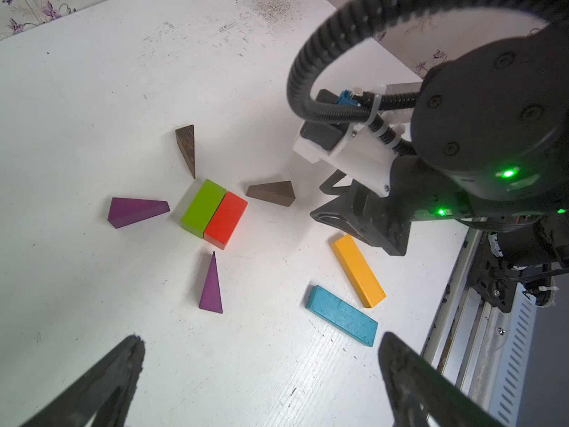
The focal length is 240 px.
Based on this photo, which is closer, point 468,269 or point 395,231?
point 395,231

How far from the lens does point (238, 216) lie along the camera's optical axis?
0.289 metres

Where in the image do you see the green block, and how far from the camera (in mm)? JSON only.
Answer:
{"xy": [203, 206], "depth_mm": 279}

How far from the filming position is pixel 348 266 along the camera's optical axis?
331 mm

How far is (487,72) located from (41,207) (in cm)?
39.5

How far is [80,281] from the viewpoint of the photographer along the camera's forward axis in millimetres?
239

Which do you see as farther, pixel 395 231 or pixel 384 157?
pixel 395 231

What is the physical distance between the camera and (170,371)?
0.790 ft

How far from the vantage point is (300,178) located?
37.0cm

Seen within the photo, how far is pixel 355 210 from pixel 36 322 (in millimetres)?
330

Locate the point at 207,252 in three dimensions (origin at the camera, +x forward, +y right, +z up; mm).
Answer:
(291, -98, -45)

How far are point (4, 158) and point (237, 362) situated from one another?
354mm

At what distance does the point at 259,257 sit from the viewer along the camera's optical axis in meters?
0.310

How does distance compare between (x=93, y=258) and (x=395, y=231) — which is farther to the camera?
(x=93, y=258)

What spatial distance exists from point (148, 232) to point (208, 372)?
163 millimetres

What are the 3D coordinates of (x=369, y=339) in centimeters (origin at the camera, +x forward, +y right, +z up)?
(30.6, 10.1, -14.4)

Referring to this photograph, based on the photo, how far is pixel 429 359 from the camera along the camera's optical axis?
33.9cm

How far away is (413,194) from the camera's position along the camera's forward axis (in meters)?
0.209
